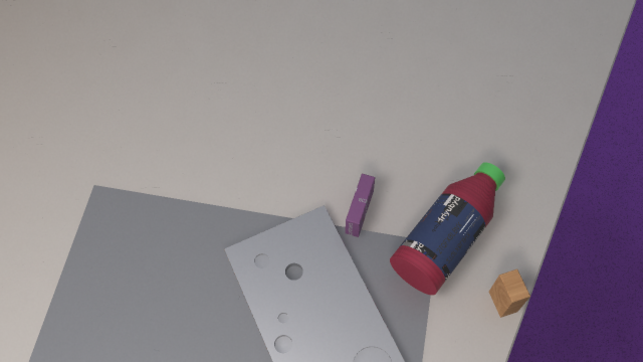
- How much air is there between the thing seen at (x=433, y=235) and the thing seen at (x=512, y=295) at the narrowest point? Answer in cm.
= 3.8
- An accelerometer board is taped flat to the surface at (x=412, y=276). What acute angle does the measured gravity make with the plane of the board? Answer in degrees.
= 0
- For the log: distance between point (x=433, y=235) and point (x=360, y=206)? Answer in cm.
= 8.3
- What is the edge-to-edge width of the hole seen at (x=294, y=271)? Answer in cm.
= 1.8
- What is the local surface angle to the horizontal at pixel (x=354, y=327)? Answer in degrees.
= 0
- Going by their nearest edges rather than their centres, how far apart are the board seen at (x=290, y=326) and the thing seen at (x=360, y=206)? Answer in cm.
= 0.7
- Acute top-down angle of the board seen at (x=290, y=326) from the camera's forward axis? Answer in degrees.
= 23
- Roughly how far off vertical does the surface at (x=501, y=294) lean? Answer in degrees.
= 0
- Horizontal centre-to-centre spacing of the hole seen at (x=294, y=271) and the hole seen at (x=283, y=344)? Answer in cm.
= 7.5
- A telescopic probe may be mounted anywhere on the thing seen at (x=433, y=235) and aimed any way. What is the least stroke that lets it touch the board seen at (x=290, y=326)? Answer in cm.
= 3.2
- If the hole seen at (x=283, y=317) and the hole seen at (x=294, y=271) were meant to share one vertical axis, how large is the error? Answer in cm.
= 4.9
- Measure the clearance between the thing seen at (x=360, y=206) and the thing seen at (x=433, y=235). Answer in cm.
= 4.5
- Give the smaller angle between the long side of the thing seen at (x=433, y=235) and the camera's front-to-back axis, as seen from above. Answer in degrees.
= 41
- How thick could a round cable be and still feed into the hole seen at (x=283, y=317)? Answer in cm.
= 1.1
